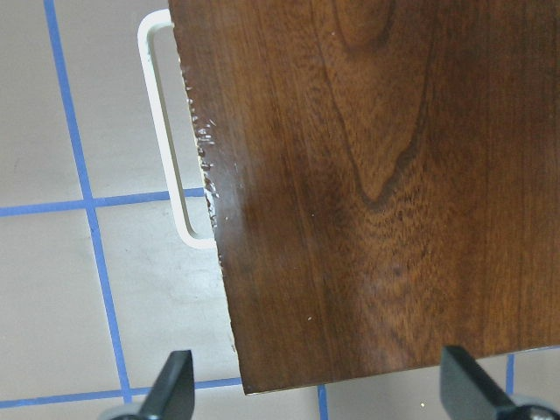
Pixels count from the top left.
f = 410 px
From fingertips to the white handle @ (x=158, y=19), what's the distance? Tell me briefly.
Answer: Distance from the claw tips to the white handle @ (x=158, y=19) is estimated at 238 mm.
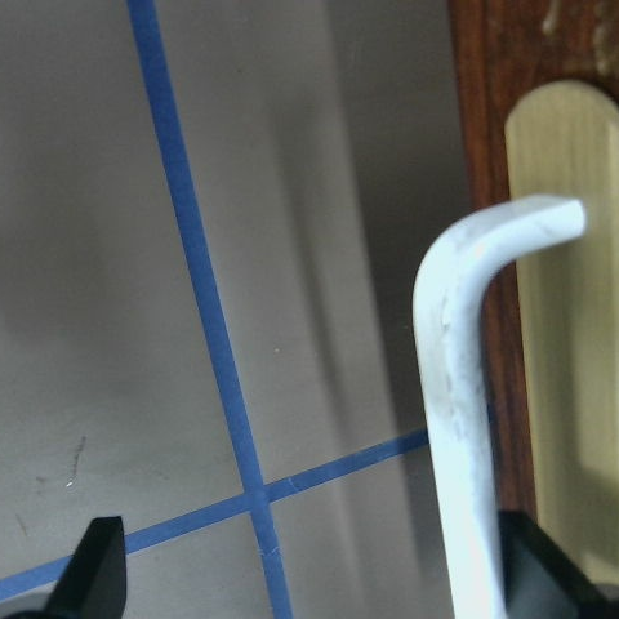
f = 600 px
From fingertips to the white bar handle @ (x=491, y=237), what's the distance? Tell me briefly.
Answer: Distance from the claw tips to the white bar handle @ (x=491, y=237) is estimated at 89 mm.
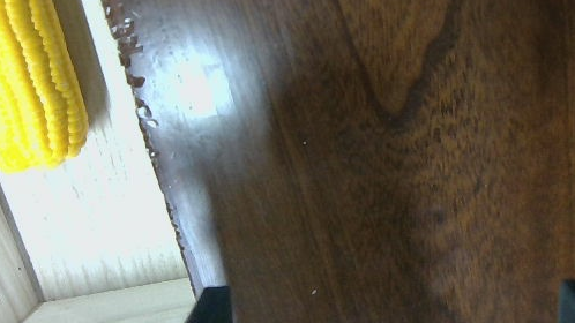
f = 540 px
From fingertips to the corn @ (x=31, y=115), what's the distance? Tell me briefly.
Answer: Distance from the claw tips to the corn @ (x=31, y=115) is estimated at 197 mm.
